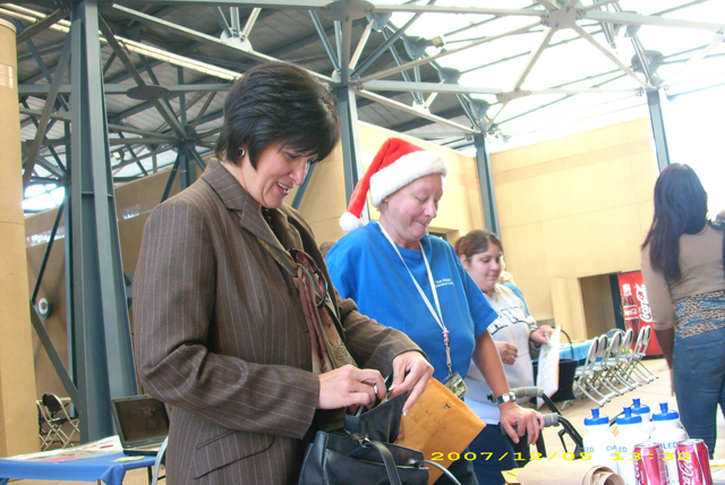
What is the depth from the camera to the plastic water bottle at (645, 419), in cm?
151.2
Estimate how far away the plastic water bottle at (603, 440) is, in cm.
145.7
